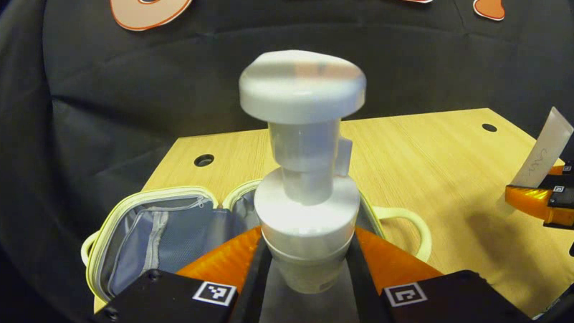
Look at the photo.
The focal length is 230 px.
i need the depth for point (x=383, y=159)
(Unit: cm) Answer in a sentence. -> Point (x=383, y=159) appears at a camera distance of 48.4 cm.
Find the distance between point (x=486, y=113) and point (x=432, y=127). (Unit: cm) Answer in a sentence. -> The straight-line distance between point (x=486, y=113) and point (x=432, y=127) is 30.3 cm.
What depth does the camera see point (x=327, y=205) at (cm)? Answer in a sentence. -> Point (x=327, y=205) is at a depth of 9.4 cm.
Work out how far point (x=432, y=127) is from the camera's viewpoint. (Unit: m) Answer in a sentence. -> Point (x=432, y=127) is at a depth of 0.559 m.
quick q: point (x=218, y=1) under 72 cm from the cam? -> yes
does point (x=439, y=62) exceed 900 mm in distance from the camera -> no
